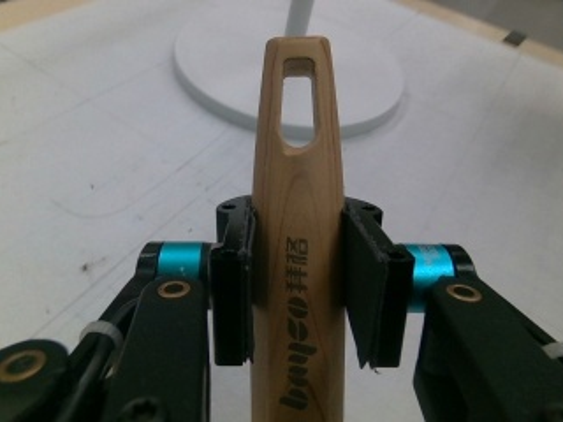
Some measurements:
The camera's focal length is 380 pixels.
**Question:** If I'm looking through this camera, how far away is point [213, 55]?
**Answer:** approx. 12.8 inches

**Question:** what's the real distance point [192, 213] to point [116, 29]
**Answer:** approx. 9.2 inches

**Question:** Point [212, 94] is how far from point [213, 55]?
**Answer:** approx. 2.2 inches

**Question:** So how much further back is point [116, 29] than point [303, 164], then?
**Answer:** approx. 10.5 inches

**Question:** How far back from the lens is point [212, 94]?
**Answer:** approx. 11.4 inches

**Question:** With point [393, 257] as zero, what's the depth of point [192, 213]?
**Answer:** approx. 6.3 inches

